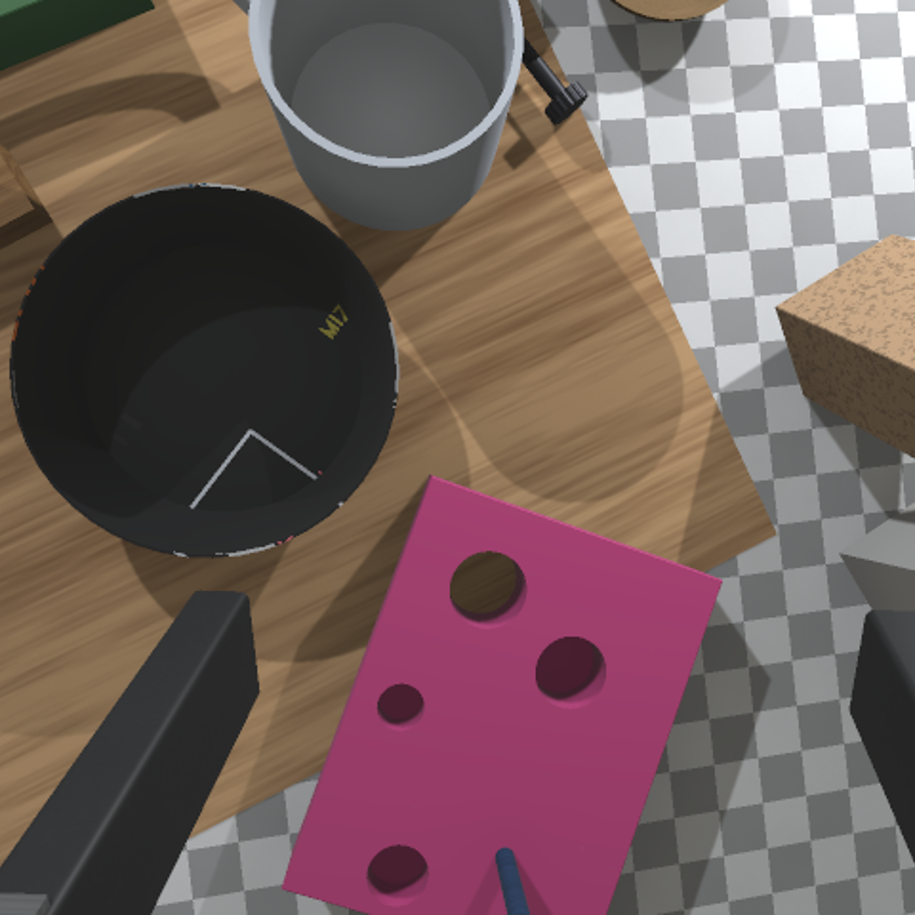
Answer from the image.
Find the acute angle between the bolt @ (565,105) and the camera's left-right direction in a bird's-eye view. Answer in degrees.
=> 50
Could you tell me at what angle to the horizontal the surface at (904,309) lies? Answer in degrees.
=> 63
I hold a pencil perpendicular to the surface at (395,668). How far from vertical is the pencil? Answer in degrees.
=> 0
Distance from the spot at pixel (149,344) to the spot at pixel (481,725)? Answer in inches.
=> 8.1
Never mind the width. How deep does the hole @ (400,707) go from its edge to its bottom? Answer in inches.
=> 0.7
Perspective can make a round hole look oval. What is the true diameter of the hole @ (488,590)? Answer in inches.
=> 1.2
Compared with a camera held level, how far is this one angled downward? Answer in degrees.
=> 87
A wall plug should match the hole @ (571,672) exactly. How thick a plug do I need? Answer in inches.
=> 1.1
